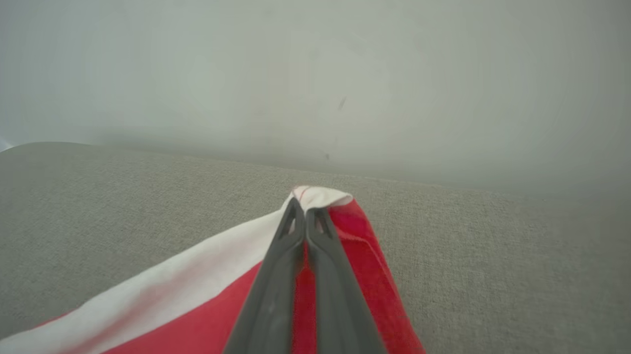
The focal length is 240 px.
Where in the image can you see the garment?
(205, 306)

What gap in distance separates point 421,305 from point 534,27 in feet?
0.795

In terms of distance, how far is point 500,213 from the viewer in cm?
15.2

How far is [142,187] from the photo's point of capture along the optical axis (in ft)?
0.744

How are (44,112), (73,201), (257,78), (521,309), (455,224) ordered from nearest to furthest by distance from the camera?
(521,309) → (455,224) → (73,201) → (257,78) → (44,112)

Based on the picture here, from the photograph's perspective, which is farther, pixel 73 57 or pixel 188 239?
pixel 73 57

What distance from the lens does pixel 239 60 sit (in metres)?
0.306

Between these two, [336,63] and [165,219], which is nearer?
[165,219]

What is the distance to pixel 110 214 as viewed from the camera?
0.204 m

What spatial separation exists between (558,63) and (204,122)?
0.437 m

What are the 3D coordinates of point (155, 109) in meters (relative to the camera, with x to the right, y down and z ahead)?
(-0.271, -0.114, 0.415)

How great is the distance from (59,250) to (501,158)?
446 mm

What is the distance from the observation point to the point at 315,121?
333mm

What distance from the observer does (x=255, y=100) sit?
1.116 feet

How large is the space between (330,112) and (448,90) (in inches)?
5.24

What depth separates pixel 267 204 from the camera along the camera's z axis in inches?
7.40

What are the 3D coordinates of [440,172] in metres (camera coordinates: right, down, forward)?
(0.167, -0.007, 0.325)

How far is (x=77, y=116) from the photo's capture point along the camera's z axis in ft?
1.669

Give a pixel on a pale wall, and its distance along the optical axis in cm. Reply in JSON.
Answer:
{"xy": [315, 73], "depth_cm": 28.8}
